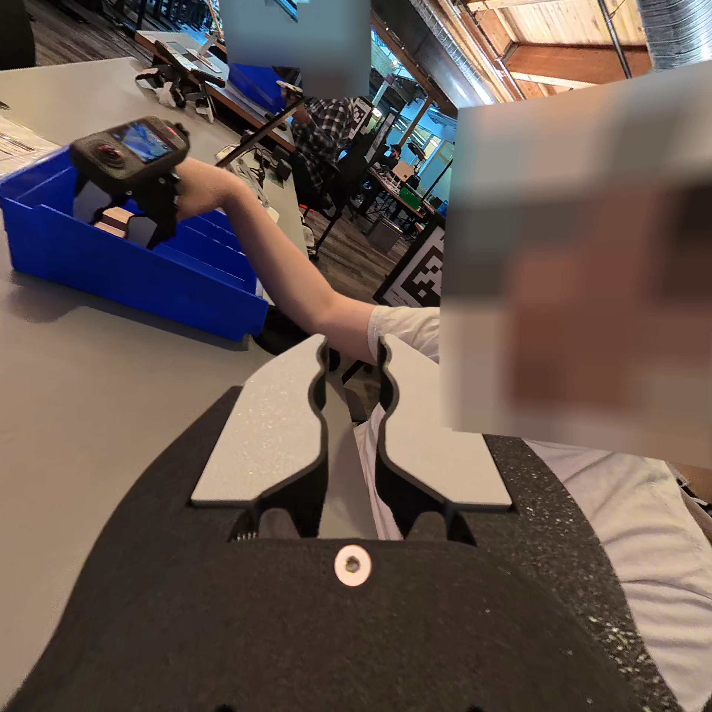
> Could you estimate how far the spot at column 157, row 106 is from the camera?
Its depth is about 42.8 inches.
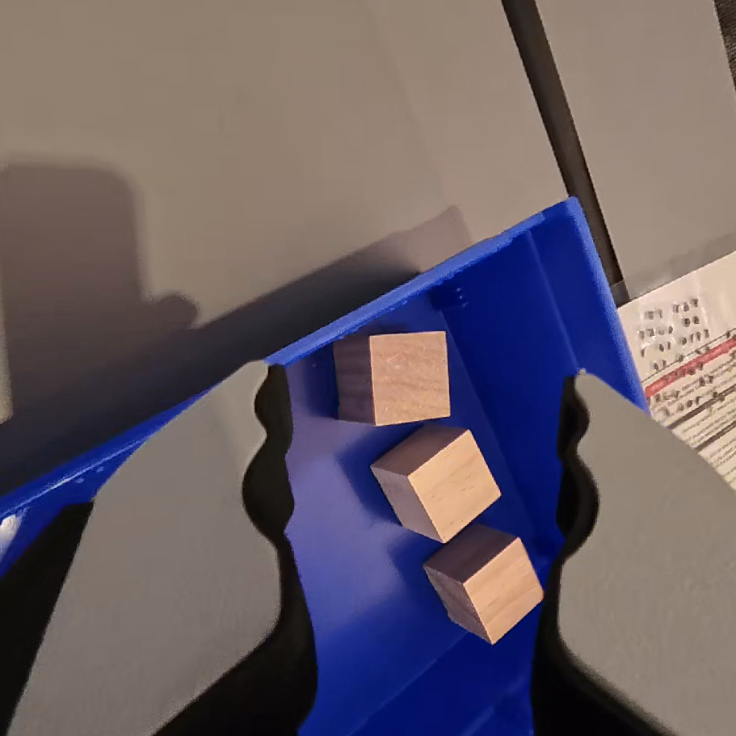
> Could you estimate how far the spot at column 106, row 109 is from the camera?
Its depth is about 10.7 inches.
